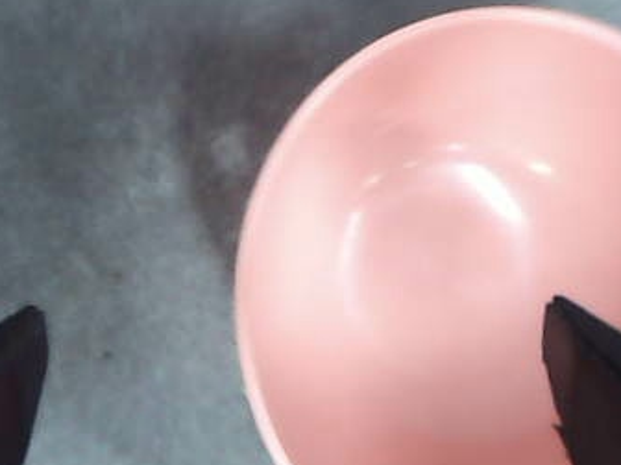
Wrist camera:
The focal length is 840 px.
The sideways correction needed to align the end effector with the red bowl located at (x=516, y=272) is 0.056 m to the right.
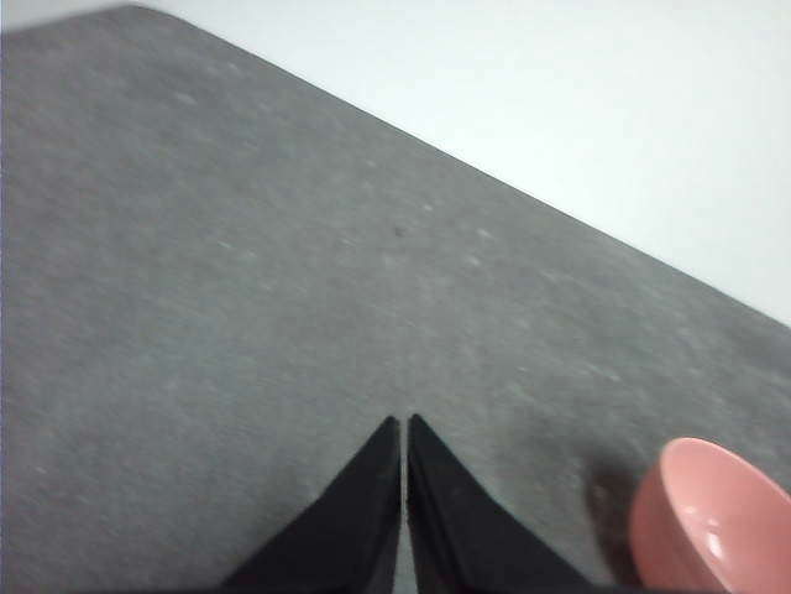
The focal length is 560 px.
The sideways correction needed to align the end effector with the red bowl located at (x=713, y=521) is 0.179 m to the right.
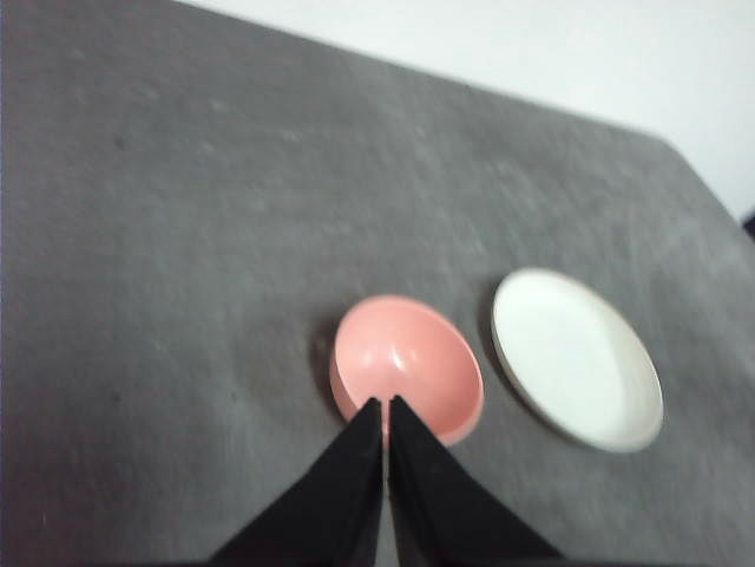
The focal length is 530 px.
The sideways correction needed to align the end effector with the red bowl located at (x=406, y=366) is 0.016 m to the right.
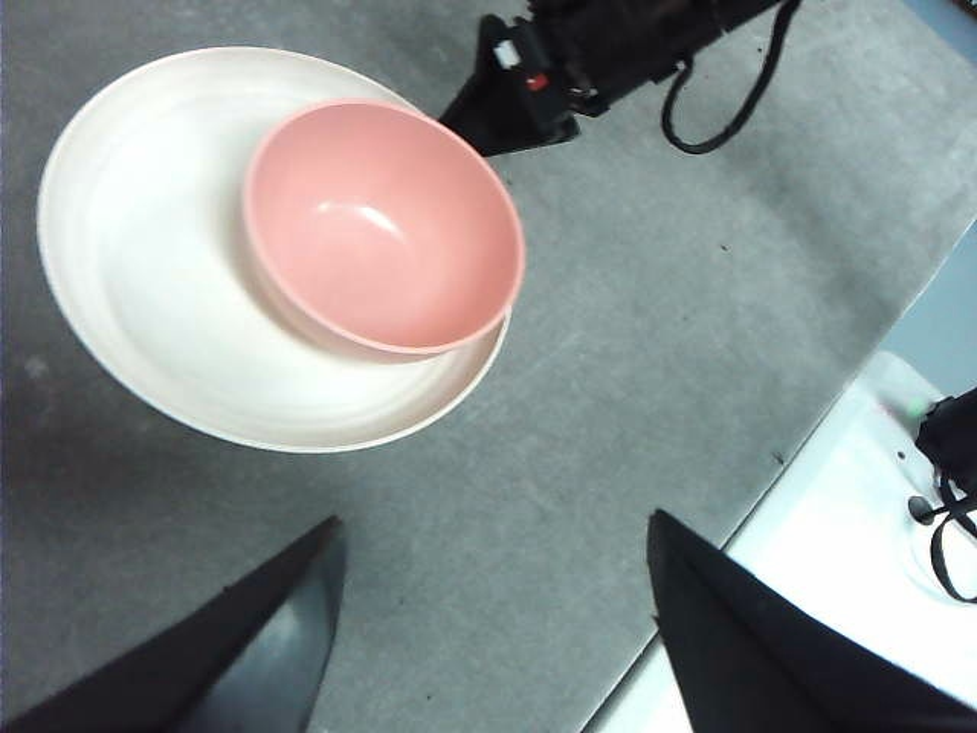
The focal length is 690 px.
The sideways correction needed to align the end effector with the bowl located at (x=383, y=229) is 0.061 m to the left.
